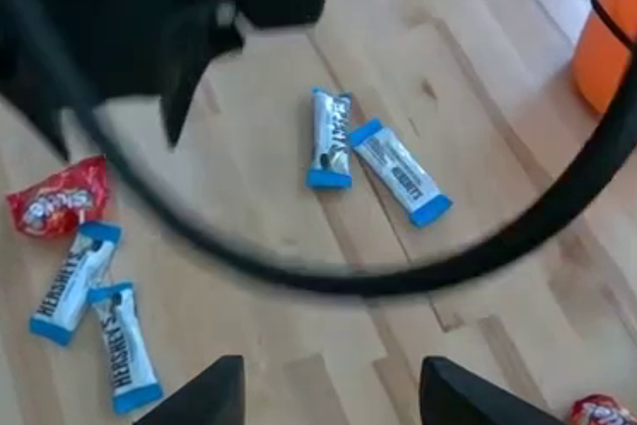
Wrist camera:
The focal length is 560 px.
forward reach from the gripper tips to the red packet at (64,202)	31.2 centimetres
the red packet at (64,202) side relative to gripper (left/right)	left
